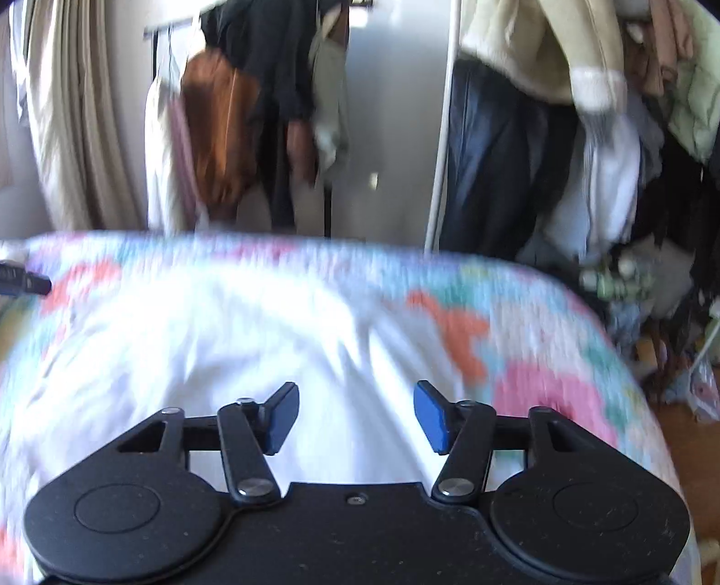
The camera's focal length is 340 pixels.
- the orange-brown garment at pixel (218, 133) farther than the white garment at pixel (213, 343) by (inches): 15
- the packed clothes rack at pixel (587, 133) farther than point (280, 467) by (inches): 15
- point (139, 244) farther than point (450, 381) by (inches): 9
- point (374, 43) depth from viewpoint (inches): 33
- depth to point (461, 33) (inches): 23
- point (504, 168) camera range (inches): 26
